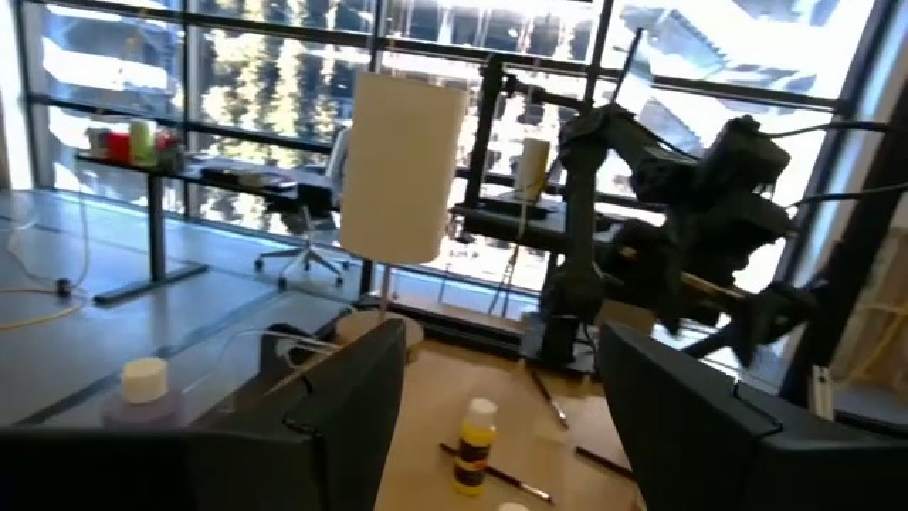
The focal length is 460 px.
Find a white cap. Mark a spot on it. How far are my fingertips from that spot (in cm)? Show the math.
Where the fingertips would meet: at (500, 340), depth ≈ 11.0 cm
White cap: at (144, 378), depth ≈ 31.4 cm
Forward = object depth - fingertip depth = 31.4 - 11.0 = 20.4 cm
Right of the fingertips ≈ -22.7 cm
Down from the fingertips ≈ 6.3 cm
Straight-line distance = sqrt(forward^2 + right^2 + down^2) = sqrt(20.4^2 + (-22.7)^2 + 6.3^2) = 31.2 cm
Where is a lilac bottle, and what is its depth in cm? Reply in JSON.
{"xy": [144, 406], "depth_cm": 31.5}
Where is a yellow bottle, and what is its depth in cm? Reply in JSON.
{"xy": [477, 426], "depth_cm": 46.0}
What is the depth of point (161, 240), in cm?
270.2
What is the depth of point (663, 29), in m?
2.946
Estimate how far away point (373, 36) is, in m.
3.271
